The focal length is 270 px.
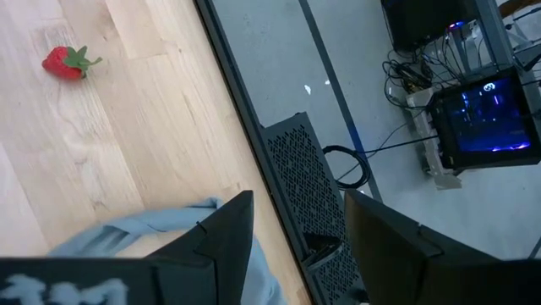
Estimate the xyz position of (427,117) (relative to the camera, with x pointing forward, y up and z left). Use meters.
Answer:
(1.965, 0.266, -1.132)

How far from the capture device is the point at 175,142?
1.156 ft

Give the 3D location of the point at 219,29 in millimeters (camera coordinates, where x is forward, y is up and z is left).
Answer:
(388, 177, 73)

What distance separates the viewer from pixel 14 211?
265mm

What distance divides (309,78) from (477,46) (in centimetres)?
155.1

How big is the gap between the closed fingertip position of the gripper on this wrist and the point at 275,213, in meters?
0.307

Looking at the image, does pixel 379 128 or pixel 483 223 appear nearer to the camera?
pixel 379 128

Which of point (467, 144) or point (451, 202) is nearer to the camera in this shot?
point (467, 144)

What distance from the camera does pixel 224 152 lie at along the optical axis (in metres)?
0.383

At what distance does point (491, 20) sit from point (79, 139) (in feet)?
7.730

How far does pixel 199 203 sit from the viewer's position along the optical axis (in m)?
0.340

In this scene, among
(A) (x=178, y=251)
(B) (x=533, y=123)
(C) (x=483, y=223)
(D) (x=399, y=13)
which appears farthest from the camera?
(C) (x=483, y=223)

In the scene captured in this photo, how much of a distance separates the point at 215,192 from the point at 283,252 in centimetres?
13.8

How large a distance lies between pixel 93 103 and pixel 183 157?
0.385 ft

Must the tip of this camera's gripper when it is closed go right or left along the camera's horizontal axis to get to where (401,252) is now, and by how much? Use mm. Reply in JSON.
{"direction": "right", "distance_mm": 21}

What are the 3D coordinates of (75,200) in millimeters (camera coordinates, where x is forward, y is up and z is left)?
(291, -49, 209)

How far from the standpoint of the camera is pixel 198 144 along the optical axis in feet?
1.203

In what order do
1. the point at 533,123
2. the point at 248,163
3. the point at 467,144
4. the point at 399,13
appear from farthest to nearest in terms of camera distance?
the point at 399,13
the point at 467,144
the point at 533,123
the point at 248,163

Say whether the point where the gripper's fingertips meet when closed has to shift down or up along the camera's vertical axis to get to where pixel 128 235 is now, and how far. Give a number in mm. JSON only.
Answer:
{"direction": "down", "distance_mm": 67}

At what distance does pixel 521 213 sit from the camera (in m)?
2.855

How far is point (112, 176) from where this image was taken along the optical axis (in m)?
0.312

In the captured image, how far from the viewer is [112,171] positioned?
312mm

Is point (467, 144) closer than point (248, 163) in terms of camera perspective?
No

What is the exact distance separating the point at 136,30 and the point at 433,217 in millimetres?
2336

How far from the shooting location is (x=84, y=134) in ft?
0.996

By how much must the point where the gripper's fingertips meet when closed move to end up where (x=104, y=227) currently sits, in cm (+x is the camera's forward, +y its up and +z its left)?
(17.0, -5.7, 18.1)

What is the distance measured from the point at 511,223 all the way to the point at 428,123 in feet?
5.750
